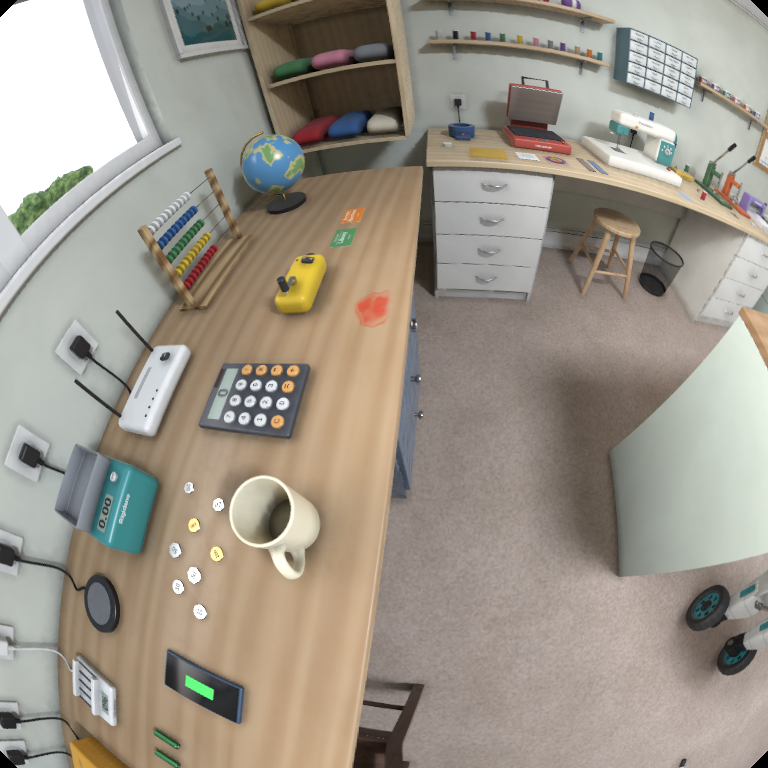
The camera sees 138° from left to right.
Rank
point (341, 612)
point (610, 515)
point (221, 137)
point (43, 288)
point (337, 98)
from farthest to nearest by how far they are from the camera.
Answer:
point (337, 98), point (610, 515), point (221, 137), point (43, 288), point (341, 612)

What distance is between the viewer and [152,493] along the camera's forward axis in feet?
1.33

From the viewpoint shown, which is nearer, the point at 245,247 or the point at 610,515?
the point at 245,247

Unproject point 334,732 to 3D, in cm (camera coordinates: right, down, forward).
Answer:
(-6.0, 42.4, 21.8)

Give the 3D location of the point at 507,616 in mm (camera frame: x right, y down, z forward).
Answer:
(423, 797, 837)

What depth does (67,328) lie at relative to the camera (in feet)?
1.34

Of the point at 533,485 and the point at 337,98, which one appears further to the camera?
the point at 337,98

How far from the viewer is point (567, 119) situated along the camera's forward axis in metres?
1.10

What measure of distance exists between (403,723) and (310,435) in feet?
2.54

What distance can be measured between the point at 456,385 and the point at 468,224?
71.4 cm

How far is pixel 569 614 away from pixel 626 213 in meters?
2.24

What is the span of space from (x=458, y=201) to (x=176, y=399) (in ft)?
4.07

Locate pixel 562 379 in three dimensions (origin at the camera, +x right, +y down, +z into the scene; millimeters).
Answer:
(813, -20, 1302)

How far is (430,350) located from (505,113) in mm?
1372

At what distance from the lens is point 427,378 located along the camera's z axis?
1402mm

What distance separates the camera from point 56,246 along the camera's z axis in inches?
13.54

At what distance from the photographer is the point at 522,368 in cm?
136.3

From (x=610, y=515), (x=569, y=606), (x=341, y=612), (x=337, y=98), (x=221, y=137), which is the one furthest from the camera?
(x=337, y=98)

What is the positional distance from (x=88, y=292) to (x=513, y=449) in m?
1.42

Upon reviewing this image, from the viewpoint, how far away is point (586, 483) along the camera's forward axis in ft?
3.41

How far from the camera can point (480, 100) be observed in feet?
3.74

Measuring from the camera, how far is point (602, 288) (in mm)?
1583

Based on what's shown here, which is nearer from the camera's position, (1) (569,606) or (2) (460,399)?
(1) (569,606)
